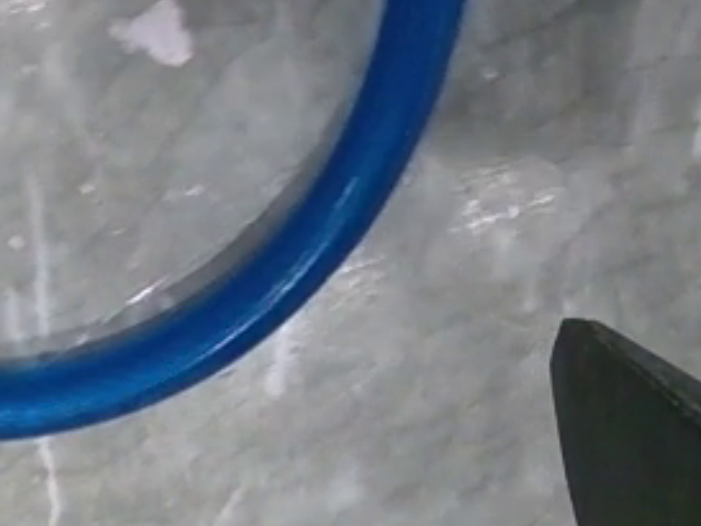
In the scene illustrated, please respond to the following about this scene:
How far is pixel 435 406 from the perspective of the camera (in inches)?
8.05

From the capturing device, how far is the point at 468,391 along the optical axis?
20.3cm

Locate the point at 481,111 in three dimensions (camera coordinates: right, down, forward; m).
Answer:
(0.021, -0.024, 0.178)

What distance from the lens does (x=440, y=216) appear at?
18.6cm

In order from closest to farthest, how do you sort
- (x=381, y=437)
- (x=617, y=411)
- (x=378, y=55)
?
(x=617, y=411) → (x=378, y=55) → (x=381, y=437)

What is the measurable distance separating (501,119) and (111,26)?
0.06m

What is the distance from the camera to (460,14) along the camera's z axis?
0.16 m

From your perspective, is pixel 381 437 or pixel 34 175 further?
pixel 381 437

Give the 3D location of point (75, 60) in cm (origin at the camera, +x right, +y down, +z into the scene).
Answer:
(-4.4, -3.2, 17.3)

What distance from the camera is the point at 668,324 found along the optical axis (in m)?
0.20

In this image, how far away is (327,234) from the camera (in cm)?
18.1

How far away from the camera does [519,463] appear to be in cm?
21.0

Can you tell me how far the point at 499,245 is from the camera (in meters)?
0.19

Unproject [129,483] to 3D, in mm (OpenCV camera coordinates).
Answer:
(-43, 42, 213)

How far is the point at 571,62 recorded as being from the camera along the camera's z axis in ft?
0.57

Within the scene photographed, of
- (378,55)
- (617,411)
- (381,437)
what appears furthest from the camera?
(381,437)

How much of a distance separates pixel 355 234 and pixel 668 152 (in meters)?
0.05

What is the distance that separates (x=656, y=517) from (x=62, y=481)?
0.14 meters

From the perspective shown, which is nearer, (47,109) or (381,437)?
(47,109)

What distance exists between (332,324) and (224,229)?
2.6cm

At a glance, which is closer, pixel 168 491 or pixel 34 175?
pixel 34 175

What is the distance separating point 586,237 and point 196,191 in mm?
66

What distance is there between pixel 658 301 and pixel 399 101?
0.198ft
